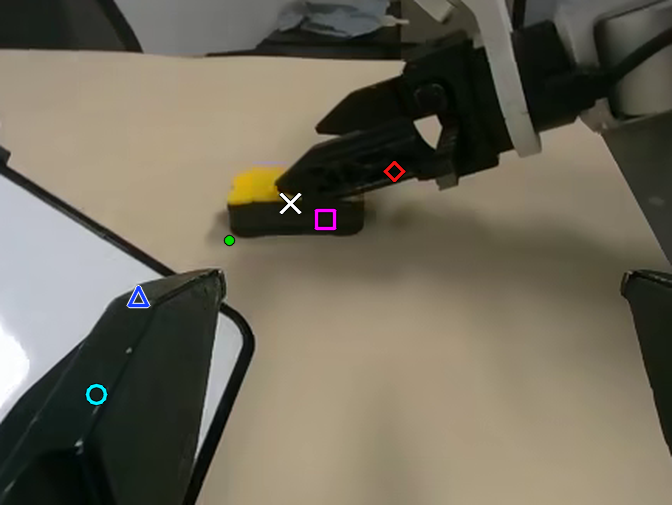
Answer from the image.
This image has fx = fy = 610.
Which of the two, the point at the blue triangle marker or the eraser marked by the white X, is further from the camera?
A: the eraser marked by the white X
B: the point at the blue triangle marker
A
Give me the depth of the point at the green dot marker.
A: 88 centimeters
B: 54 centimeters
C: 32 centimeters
C
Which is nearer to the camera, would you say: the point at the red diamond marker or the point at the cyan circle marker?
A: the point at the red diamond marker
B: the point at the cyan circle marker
B
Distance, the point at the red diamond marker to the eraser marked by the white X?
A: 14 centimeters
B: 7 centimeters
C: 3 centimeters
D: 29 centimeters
B
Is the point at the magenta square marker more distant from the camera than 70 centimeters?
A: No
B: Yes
A
